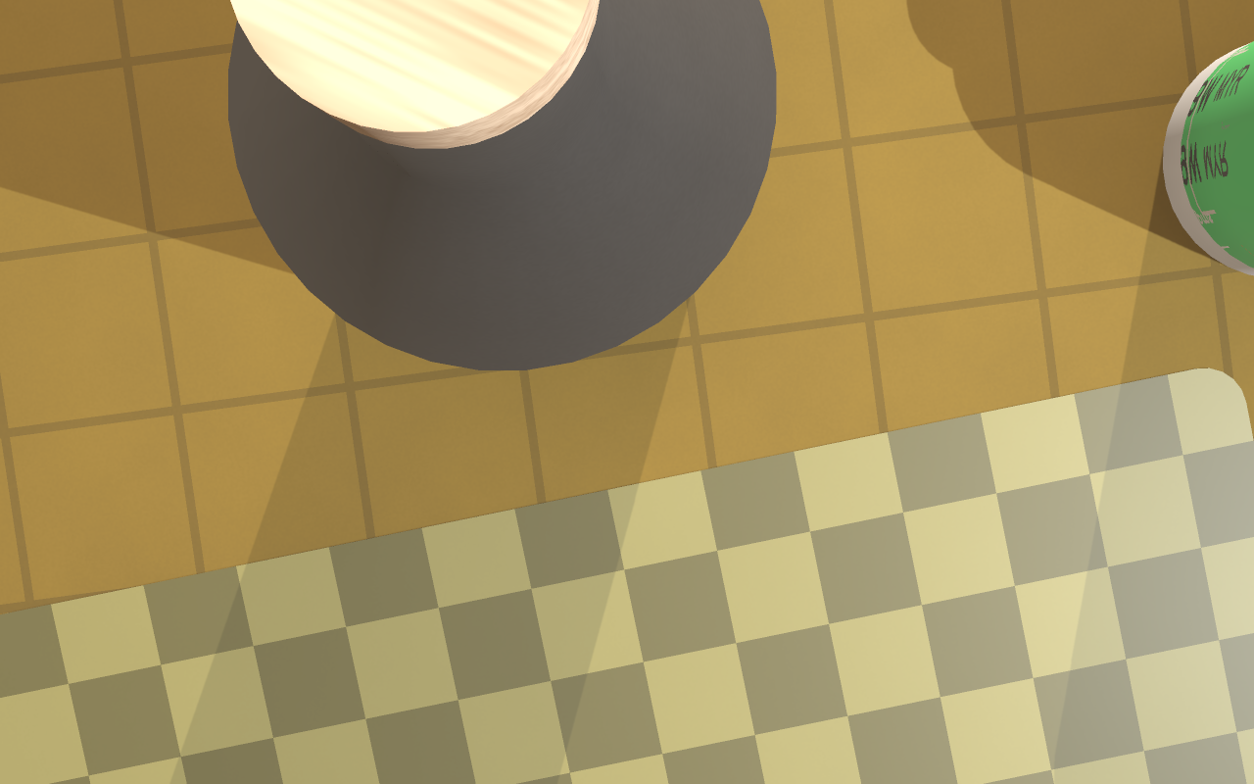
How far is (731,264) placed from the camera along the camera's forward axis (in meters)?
0.46

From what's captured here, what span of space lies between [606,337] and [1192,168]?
21.3 centimetres

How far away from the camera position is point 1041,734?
461 millimetres

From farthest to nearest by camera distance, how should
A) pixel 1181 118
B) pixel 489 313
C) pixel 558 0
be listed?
pixel 1181 118, pixel 489 313, pixel 558 0

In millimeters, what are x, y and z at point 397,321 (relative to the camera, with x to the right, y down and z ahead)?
(-31, -9, 262)

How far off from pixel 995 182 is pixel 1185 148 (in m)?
0.04

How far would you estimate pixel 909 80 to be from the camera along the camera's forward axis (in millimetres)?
455

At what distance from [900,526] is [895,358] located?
0.04m

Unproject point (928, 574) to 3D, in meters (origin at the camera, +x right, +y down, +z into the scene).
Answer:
(0.071, 0.043, 0.459)

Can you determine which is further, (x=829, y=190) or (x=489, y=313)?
(x=829, y=190)

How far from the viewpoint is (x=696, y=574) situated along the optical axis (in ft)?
1.51

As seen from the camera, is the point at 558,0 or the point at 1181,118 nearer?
the point at 558,0

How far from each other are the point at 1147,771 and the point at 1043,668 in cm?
3.5

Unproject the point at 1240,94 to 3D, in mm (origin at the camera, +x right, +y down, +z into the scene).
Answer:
(127, -61, 403)

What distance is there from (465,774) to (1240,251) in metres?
0.21

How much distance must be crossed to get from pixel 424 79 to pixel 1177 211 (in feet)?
1.09

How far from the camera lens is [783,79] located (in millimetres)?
455

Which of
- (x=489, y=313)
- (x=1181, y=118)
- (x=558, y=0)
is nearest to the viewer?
(x=558, y=0)

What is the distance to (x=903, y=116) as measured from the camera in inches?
17.91

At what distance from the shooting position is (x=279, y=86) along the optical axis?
242mm

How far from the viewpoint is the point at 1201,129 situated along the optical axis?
0.42 meters

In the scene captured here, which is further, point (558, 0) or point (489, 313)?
point (489, 313)

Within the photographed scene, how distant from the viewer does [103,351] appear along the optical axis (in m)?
0.46
